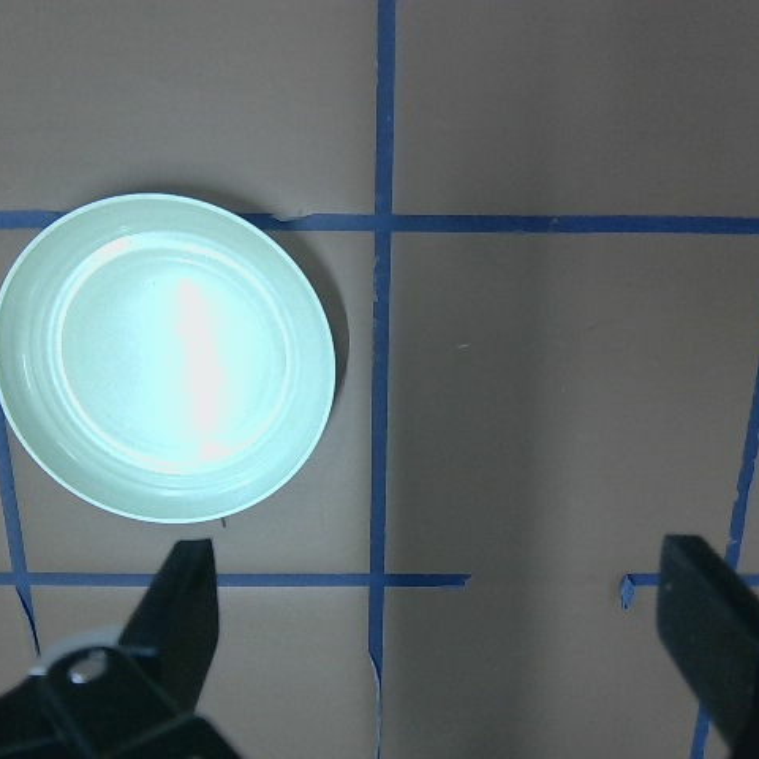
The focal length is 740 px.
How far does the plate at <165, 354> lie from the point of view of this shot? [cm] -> 44.6 cm
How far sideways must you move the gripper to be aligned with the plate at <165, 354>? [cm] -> left 14.9 cm
